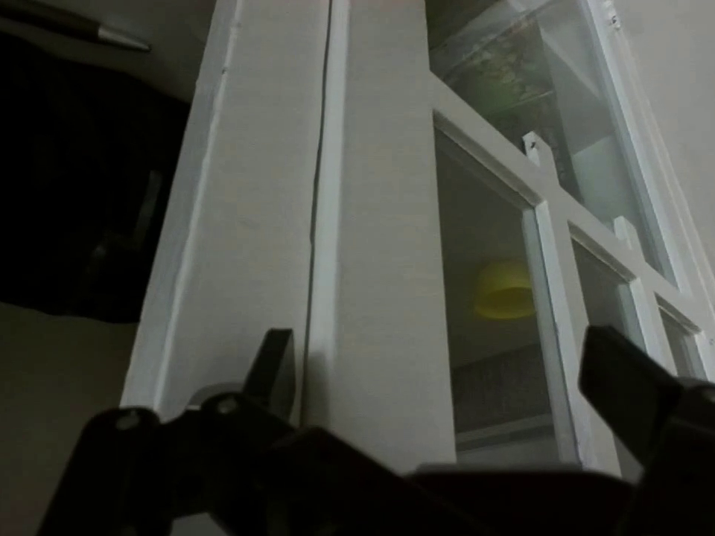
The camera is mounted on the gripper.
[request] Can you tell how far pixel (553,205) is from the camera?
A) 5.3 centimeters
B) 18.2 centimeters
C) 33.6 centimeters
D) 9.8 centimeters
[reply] C
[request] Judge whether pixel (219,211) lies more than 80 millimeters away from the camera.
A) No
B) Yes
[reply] B
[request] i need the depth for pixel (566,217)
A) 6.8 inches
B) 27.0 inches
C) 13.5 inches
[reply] C
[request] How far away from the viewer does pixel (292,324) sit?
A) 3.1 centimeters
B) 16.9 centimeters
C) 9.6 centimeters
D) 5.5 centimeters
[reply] B
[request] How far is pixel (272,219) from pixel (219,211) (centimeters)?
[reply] 2.0 centimeters
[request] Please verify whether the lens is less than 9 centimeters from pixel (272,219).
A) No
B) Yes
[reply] A
